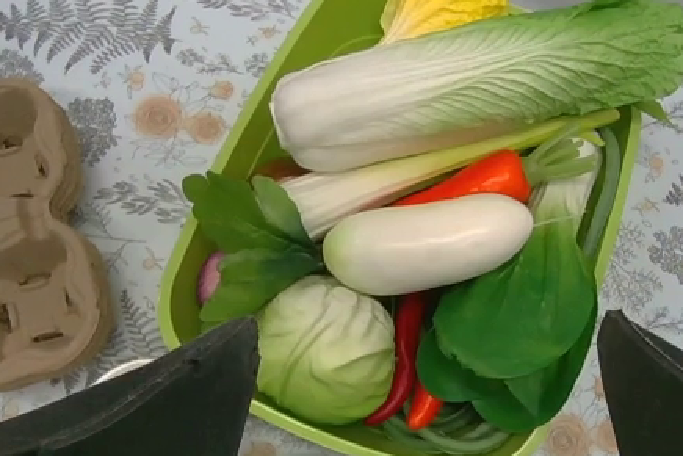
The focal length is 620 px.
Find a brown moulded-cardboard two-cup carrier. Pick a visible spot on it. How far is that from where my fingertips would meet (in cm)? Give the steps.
Where the fingertips would meet: pixel (428, 330), depth ≈ 14.9 cm
Brown moulded-cardboard two-cup carrier: pixel (21, 290), depth ≈ 44.0 cm
Ahead = object depth − fingertip depth = 44.0 − 14.9 = 29.1 cm
Right of the fingertips ≈ -29.7 cm
Down from the fingertips ≈ 0.9 cm
Distance = √(ahead² + right² + down²) = √(29.1² + (-29.7)² + 0.9²) = 41.6 cm
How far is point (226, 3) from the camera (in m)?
0.56
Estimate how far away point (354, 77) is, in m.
0.38
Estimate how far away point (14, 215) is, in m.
0.41
